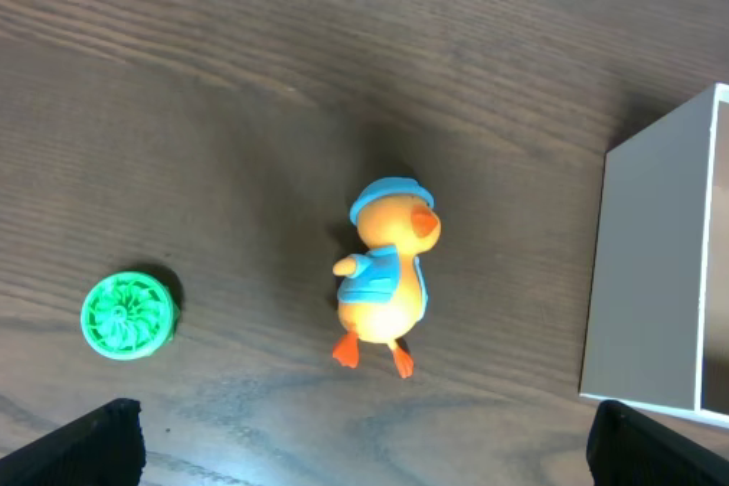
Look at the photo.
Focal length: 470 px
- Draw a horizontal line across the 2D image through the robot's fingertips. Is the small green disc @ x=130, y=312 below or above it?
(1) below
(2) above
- 2
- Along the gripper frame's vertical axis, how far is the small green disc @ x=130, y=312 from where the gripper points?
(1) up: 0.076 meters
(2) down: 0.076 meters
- 2
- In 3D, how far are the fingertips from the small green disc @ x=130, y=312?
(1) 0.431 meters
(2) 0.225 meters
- 2
